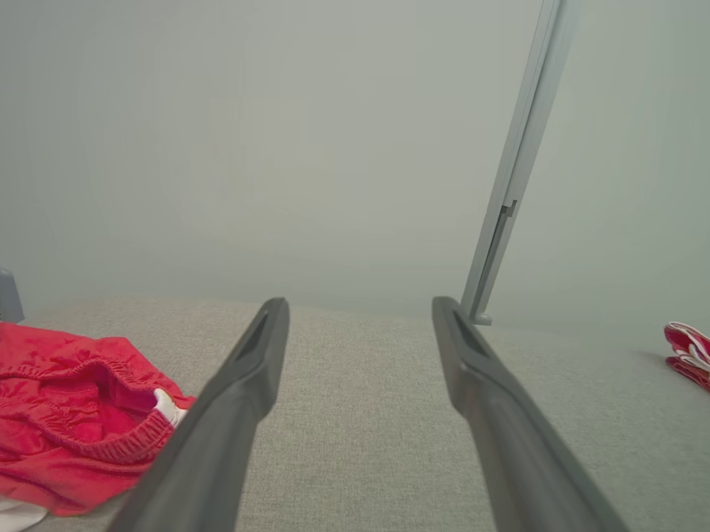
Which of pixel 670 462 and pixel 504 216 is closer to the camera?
pixel 670 462

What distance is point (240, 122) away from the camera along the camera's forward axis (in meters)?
0.658

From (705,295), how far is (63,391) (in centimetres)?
116.8

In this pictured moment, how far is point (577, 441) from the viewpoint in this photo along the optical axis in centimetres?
30.3

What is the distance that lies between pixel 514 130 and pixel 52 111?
839 millimetres

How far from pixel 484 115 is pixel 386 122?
0.599 feet

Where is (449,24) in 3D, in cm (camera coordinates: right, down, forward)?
(16.2, -41.2, 60.5)

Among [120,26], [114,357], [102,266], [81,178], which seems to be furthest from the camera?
[102,266]

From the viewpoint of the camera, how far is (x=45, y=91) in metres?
0.625

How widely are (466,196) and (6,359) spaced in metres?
0.697

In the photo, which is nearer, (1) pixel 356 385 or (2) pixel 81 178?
(1) pixel 356 385

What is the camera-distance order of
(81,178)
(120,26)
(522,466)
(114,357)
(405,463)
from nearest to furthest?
(522,466) → (405,463) → (114,357) → (120,26) → (81,178)

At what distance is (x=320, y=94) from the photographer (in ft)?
2.110

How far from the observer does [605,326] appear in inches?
33.61

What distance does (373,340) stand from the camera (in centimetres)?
42.2

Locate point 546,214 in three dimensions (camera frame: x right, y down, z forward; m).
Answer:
(0.402, -0.107, 0.753)

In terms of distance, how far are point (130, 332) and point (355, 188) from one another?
454mm

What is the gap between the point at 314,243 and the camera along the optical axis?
75.1cm

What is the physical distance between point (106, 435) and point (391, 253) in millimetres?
587

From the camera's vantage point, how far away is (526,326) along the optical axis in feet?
2.834

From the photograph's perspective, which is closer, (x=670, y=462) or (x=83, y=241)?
(x=670, y=462)

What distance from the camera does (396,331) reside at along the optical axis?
450mm

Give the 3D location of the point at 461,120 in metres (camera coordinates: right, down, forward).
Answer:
(0.198, -0.269, 0.669)
